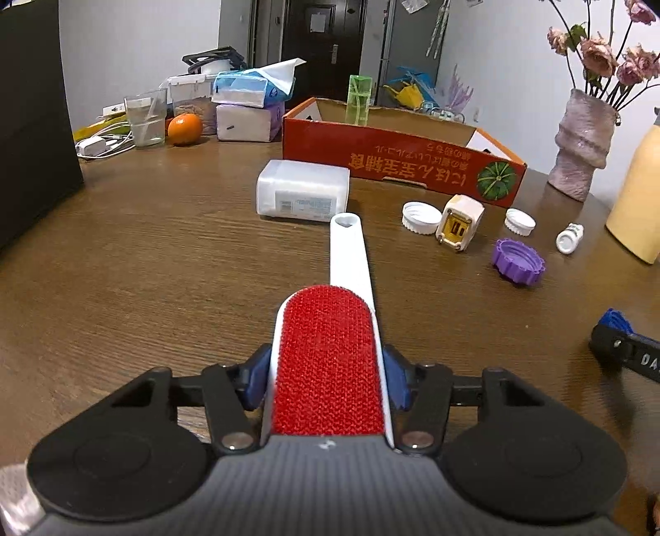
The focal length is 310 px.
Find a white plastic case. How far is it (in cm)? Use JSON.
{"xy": [303, 193], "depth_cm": 25.5}
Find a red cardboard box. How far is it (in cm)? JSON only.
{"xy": [400, 156], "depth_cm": 35.2}
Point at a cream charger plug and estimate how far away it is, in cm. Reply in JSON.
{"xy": [460, 222], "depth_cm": 25.9}
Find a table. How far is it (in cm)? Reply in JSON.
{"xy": [144, 263], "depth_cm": 22.2}
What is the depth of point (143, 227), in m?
0.26
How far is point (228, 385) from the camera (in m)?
0.09
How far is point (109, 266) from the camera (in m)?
0.21
